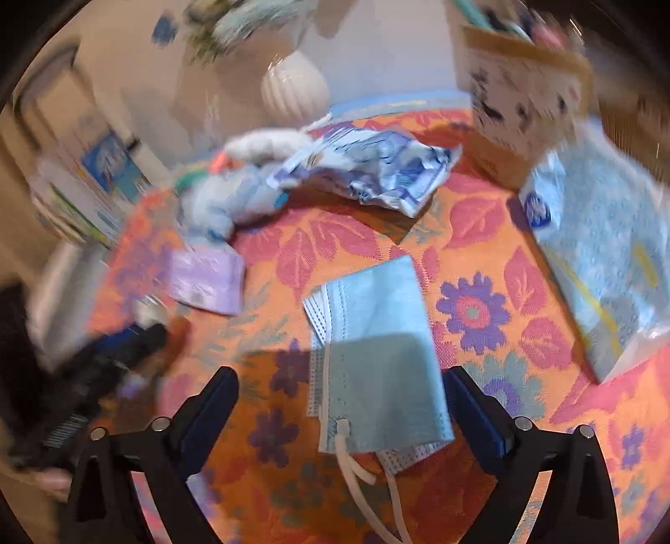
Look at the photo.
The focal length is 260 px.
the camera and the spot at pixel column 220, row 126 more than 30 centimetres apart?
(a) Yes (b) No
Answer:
a
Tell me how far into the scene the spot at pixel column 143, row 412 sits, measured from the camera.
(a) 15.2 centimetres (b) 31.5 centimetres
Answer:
a
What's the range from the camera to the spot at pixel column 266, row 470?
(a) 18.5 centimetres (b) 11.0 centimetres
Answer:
b
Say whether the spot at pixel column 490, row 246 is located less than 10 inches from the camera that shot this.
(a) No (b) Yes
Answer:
b
